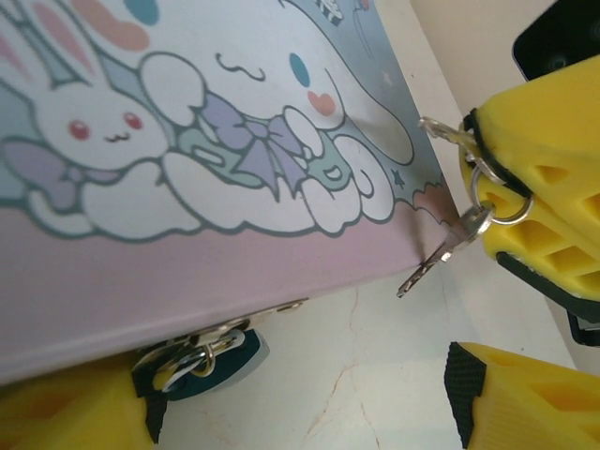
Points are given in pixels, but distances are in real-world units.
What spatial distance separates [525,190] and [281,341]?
0.101 meters

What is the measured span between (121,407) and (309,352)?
0.092m

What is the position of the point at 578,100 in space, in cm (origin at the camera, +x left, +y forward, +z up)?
(-5.4, 7.1, 2.4)

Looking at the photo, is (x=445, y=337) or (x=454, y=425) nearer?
(x=454, y=425)

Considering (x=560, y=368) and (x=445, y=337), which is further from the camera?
(x=445, y=337)

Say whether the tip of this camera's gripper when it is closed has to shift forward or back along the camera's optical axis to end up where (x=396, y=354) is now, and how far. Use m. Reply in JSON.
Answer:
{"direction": "forward", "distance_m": 0.103}

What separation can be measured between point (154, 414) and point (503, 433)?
0.245 feet

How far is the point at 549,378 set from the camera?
0.071 m

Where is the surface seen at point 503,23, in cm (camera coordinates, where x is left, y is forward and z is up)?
(-30.1, 54.1, 29.5)

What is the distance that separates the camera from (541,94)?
7.5 centimetres

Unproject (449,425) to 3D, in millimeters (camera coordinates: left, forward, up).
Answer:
(-85, 209, -116)

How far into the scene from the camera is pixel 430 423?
196 millimetres

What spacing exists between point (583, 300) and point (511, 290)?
0.338m

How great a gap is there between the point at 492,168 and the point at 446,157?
0.351m

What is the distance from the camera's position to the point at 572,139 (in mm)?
68

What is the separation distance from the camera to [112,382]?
0.071 m

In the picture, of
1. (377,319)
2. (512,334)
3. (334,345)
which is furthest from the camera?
(512,334)

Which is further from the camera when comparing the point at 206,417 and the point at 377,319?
the point at 377,319

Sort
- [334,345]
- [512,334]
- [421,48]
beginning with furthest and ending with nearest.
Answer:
[421,48], [512,334], [334,345]

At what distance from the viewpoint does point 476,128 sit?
0.079 m

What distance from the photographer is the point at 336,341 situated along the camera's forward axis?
166 mm

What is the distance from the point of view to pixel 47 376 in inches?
2.87

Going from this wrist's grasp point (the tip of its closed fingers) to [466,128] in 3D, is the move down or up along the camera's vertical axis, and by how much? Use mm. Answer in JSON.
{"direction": "up", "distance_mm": 56}

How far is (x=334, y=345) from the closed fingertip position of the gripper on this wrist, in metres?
0.075

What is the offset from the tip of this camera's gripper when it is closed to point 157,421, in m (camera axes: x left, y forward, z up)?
(0.036, -0.007, -0.012)

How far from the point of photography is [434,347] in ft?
0.751

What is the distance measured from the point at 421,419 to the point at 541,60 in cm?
17.9
